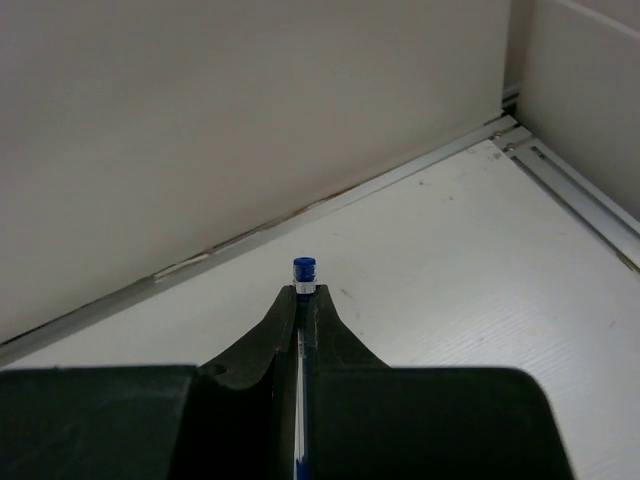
Say the depth of the spot at pixel (207, 162). Tell me briefly.
Answer: Roughly 454 mm.
Tell me the distance from the viewpoint to the spot at pixel (163, 252). Tell me briefly.
Answer: 527 mm, roughly.
Quick one: the spot at pixel (158, 15) or the spot at pixel (144, 194), which is farther out from the camera? Tell me briefly.
Answer: The spot at pixel (144, 194), it's more distant.
From where this photo was taken, how far away is the spot at pixel (498, 52)? Tell me briefly.
Answer: About 477 mm.
